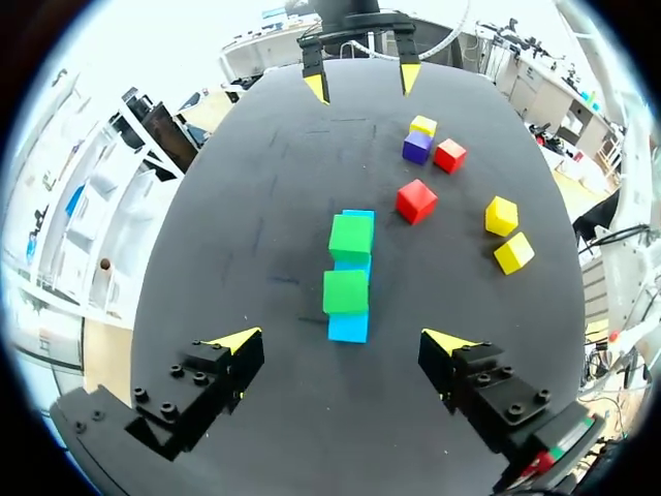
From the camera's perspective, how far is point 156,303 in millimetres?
228

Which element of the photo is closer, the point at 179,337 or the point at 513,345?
the point at 513,345

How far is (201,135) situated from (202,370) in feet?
4.675

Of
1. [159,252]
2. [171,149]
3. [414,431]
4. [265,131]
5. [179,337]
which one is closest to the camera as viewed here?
[414,431]

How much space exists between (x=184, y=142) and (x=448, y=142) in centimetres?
200.3

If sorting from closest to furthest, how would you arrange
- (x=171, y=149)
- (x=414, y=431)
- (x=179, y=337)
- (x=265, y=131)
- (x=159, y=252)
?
1. (x=414, y=431)
2. (x=179, y=337)
3. (x=159, y=252)
4. (x=265, y=131)
5. (x=171, y=149)

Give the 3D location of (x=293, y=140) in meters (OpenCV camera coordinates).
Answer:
(-0.073, -0.177, 0.305)

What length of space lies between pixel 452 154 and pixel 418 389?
0.261 metres

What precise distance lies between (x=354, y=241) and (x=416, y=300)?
89 millimetres

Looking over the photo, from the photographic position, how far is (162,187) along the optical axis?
1.116 m

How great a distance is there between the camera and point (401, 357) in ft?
0.582

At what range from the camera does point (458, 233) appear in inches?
8.50

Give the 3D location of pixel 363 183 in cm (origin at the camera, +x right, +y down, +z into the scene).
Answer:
(2.7, -8.4, 25.4)

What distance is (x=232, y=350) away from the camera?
0.245ft

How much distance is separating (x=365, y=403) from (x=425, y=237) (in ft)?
0.583

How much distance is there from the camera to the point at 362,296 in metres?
0.147

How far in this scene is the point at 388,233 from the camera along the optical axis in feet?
0.740

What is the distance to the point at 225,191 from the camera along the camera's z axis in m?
0.282

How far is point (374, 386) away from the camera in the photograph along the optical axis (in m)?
0.170

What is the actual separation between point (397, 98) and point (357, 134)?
14.6cm

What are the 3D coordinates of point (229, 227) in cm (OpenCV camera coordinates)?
(-14.3, -3.2, 25.5)

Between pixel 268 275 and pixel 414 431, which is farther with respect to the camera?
pixel 268 275

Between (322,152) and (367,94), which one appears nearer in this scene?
(322,152)
